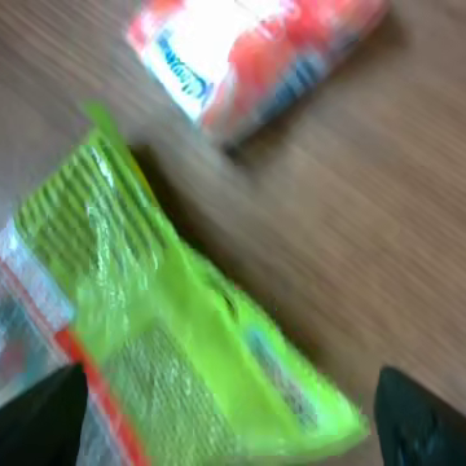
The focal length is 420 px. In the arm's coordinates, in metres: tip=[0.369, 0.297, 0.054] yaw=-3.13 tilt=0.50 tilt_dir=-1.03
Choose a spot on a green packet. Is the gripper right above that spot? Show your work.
Green packet: pixel (88, 289)
Going straight down, the gripper lands at: (265, 339)
Gap right in the picture ≈ -0.069 m
Gap up in the picture ≈ 0.013 m
Picture right, in the arm's axes = (cos(yaw), sin(yaw)) = (cos(-3.13), sin(-3.13)) = (-1.000, -0.012)
Picture up, in the arm's axes = (-sin(yaw), cos(yaw)) = (0.012, -1.000)
Move = gap right × picture right + gap up × picture up = -0.069 × (-1.000, -0.012) + 0.013 × (0.012, -1.000) = (0.069, -0.012) m
New position = tip + move = (0.369, 0.297) + (0.069, -0.012) = (0.438, 0.285) m
Distance to move = √(0.069² + (-0.012)²) = 0.070 m
Lined up (within 0.02 m)? 0.070 ≥ 0.02, so no
